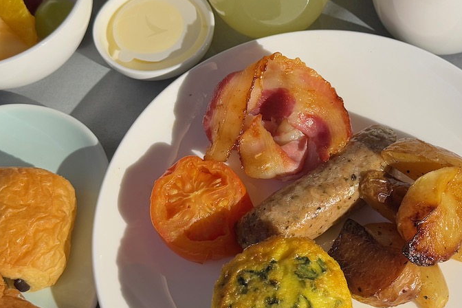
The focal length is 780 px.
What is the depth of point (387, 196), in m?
0.37
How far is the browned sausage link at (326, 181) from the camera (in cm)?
37.1
